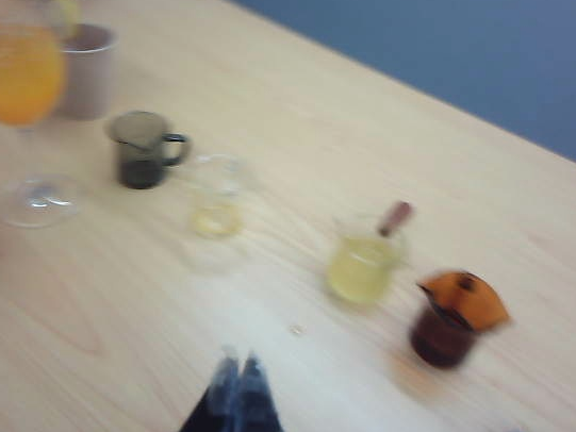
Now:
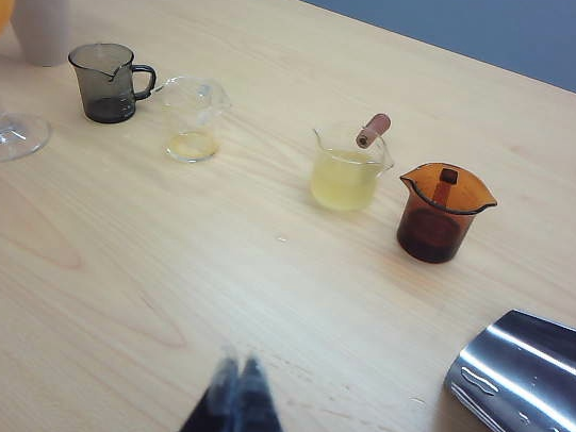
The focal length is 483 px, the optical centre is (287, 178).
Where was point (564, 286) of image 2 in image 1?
[572, 405]
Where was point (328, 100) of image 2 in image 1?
[352, 171]
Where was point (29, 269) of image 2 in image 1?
[54, 351]
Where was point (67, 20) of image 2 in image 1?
[107, 80]
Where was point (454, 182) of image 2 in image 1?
[470, 290]
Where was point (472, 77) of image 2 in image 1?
[499, 150]
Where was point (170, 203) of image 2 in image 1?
[191, 284]
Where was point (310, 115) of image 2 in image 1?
[333, 188]
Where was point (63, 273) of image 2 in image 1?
[85, 358]
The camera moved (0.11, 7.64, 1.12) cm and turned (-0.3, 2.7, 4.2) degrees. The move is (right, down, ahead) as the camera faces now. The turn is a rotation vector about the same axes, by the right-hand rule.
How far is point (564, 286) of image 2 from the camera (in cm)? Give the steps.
Match in image 1: (572, 405)
Lens distortion: small
Without the rotation = (572, 405) rotated by (0.3, -2.7, -4.2) degrees = (557, 376)
Disparity in y = 376 - 286 = 90 px
Pixels from centre = 376 - 178 = 198 px
Depth = (focal length * move down - pixels from centre * move ahead) / disparity = (483 * 7.64 - 198 * 1.12) / 90 = (3690.12 - 221.76) / 90 = 3468.36 / 90 = 38.5 cm
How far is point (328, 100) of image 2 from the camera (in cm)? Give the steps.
Match in image 1: (352, 171)
Lens distortion: small
Without the rotation = (352, 171) rotated by (0.3, -2.7, -4.2) degrees = (328, 165)
Disparity in y = 165 - 100 = 65 px
Pixels from centre = 165 - 178 = -13 px
Depth = (focal length * move down - pixels from centre * move ahead) / disparity = (483 * 7.64 - (-13) * 1.12) / 65 = (3690.12 - (-14.56)) / 65 = 3704.68 / 65 = 57.0 cm
